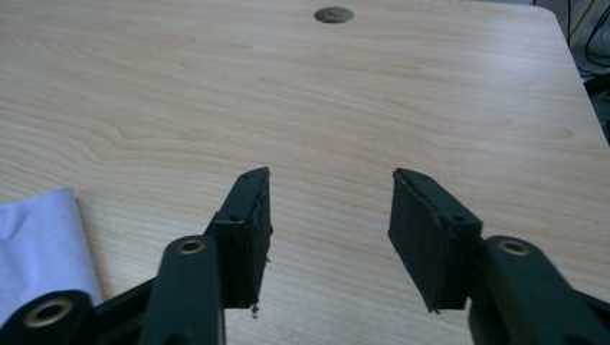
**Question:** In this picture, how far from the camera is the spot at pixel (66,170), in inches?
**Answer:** 8.9in

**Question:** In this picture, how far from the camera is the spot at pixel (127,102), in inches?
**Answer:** 10.9in

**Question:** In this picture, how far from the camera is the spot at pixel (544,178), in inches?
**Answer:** 8.0in

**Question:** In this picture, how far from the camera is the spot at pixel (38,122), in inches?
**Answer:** 10.4in

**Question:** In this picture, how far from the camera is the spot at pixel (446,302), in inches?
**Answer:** 2.9in

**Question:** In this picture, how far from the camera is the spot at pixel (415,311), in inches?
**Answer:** 6.0in

